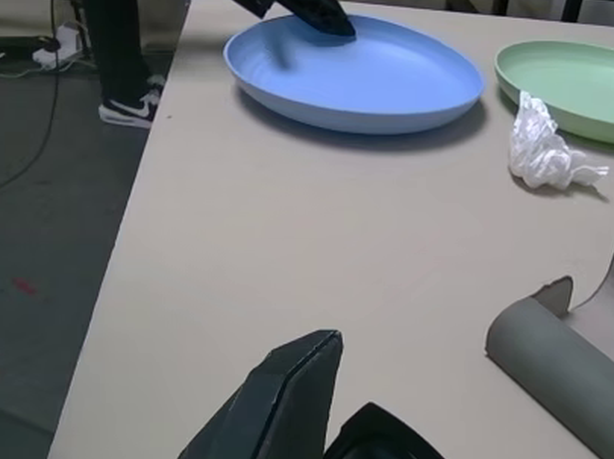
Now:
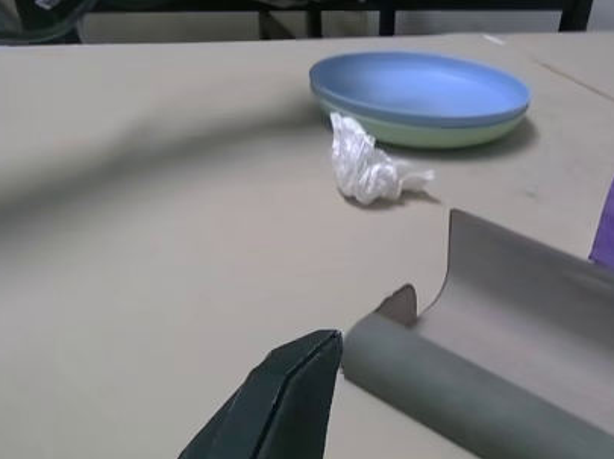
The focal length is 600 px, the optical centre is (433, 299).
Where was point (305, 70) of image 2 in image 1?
[494, 49]
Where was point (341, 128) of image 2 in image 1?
[527, 107]
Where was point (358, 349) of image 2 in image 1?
[509, 332]
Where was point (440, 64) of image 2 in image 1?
out of view
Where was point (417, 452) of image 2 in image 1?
[549, 446]
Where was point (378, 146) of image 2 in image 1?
[558, 132]
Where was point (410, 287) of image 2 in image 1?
[569, 279]
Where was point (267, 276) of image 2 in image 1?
[427, 241]
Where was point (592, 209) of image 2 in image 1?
out of view
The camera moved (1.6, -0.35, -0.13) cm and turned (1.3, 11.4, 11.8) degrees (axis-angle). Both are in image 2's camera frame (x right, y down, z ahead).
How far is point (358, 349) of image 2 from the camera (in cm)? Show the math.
In image 1: (509, 332)
Lens distortion: small
Corrected for the turn = (509, 332) rotated by (-1.3, -11.4, -11.8) degrees = (397, 341)
Disparity in x = 397 - 358 = 39 px
Pixels from centre = 397 - 433 = -36 px
Depth = (focal length * move right - pixels from centre * move ahead) / disparity = (600 * 1.6 - (-36) * (-0.13)) / 39 = (960 - 4.68) / 39 = 955.32 / 39 = 24.5 cm
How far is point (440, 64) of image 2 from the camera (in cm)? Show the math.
In image 1: out of view, so can't triangulate
Estimated depth ~ 59.0 cm
